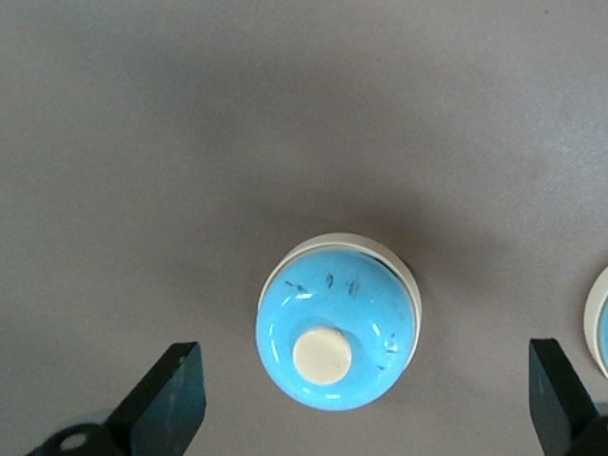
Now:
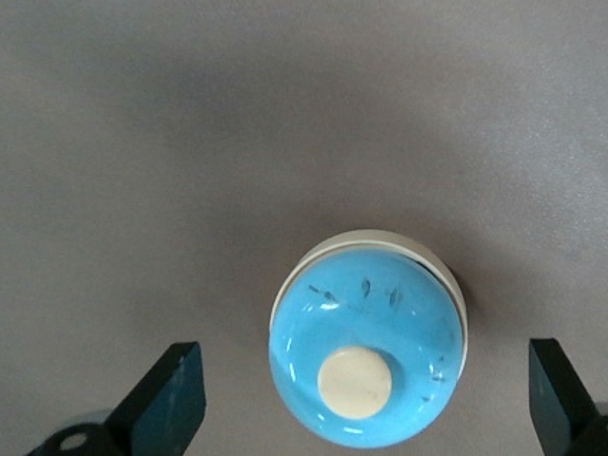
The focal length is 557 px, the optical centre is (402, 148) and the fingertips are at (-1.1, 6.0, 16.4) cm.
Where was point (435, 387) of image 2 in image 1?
[390, 358]
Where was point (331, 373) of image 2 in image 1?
[304, 349]
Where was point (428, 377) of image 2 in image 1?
[382, 350]
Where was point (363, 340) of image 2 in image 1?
[328, 322]
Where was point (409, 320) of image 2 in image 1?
[365, 305]
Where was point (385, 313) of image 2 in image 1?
[345, 300]
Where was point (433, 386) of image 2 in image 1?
[388, 357]
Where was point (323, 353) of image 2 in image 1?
[297, 333]
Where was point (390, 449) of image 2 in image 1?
[356, 410]
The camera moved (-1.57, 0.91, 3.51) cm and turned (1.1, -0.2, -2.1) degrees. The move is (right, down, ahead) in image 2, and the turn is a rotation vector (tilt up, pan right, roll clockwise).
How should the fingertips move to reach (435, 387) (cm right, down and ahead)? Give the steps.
Same point in image 1: (390, 358)
Lens distortion: small
Corrected for the turn = (390, 358) rotated by (-1.1, 0.2, 2.1) degrees = (384, 370)
Disparity in x = 384 - 435 = -51 px
Pixels from centre = 384 - 402 = -18 px
Depth = (focal length · move right - pixels from centre · move ahead) / disparity = (557 · (-1.57) - (-18) · 3.51) / (-51) = (-874.49 - (-63.18)) / (-51) = -811.31 / (-51) = 15.9 cm
Right of the camera = (x - centre x) · depth / focal length = (435 - 402) · 15.9 / 557 = 0.9 cm
Down from the camera = (y - centre y) · depth / focal length = (387 - 148) · 15.9 / 557 = 6.8 cm
Offset = (right, down, depth) - fingertips = (0.9, 6.8, 15.9) - (-1.1, 6.0, 16.4) = (2.0, 0.8, -0.5) cm
Between the fingers? maybe
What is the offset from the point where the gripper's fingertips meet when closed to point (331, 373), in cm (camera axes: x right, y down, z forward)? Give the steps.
Same point in image 1: (304, 349)
Lens distortion: small
Corrected for the turn = (304, 349) rotated by (-1.1, 0.2, 2.1) degrees = (298, 357)
Disparity in x = 298 - 331 = -33 px
Pixels from centre = 298 - 402 = -104 px
Depth = (focal length · move right - pixels from centre · move ahead) / disparity = (557 · (-1.57) - (-104) · 3.51) / (-33) = (-874.49 - (-365.04)) / (-33) = -509.45 / (-33) = 15.4 cm
Right of the camera = (x - centre x) · depth / focal length = (331 - 402) · 15.4 / 557 = -2.0 cm
Down from the camera = (y - centre y) · depth / focal length = (373 - 148) · 15.4 / 557 = 6.2 cm
Offset = (right, down, depth) - fingertips = (-2.0, 6.2, 15.4) - (-1.1, 6.0, 16.4) = (-0.9, 0.2, -1.0) cm
Between the fingers? yes
